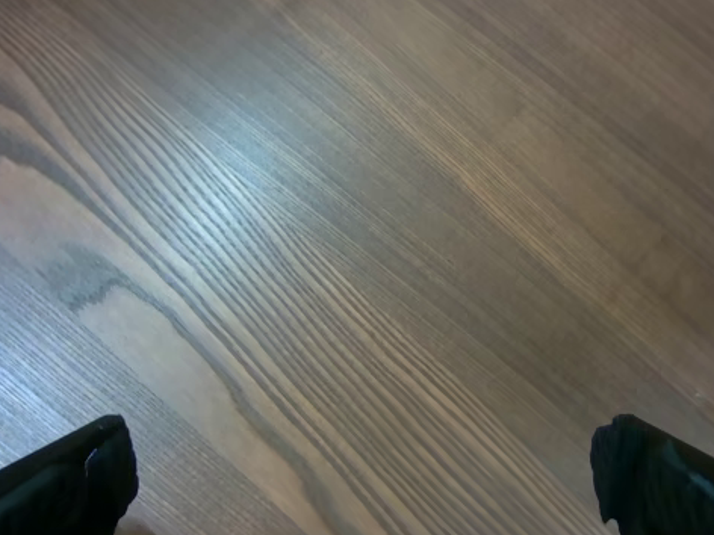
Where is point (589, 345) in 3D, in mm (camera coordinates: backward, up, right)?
(-383, -62, 185)

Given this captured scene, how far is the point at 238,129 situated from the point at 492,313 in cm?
24.5

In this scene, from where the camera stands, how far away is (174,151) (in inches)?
14.82

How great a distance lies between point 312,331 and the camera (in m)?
0.361

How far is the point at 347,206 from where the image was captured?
1.258ft

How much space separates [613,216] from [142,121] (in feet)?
1.275

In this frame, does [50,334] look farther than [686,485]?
Yes

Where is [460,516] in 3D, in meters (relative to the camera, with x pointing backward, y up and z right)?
(-0.347, -0.178, 0.074)

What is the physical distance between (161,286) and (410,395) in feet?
0.647

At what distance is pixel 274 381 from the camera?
1.153 feet

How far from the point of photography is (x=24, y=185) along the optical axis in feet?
1.180

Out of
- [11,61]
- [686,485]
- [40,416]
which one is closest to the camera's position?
[686,485]

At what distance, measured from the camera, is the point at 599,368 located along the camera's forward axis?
38.1cm

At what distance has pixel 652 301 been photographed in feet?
1.304

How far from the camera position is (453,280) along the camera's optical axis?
0.381m

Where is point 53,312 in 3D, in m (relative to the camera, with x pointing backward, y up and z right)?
(-0.345, -0.031, -0.210)

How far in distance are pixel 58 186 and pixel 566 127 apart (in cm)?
41.0

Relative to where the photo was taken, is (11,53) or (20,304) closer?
(20,304)

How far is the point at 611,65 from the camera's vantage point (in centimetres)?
44.0

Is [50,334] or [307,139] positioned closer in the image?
[50,334]

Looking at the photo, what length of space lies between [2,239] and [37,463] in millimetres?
347

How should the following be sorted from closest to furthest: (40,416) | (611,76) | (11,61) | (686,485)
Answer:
(686,485) < (40,416) < (11,61) < (611,76)

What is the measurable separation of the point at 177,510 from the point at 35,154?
0.898ft
